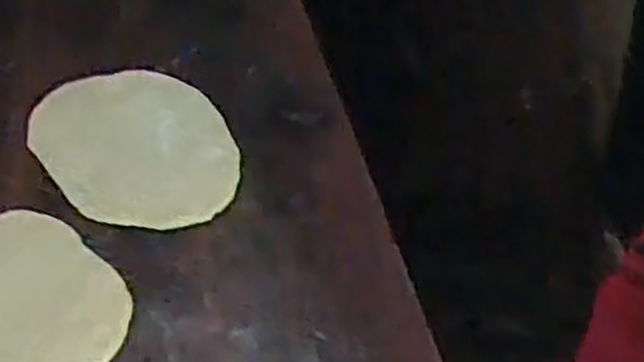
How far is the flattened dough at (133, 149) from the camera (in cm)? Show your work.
Edge pixels: (28, 148), (239, 148)
True size ~ 13.3 cm
Size in the image = 239 - 28 = 211 px
Focal length ~ 840 px
Depth = focal length * true size / size in the image = 840 * 13.3 / 211 = 52.9 cm
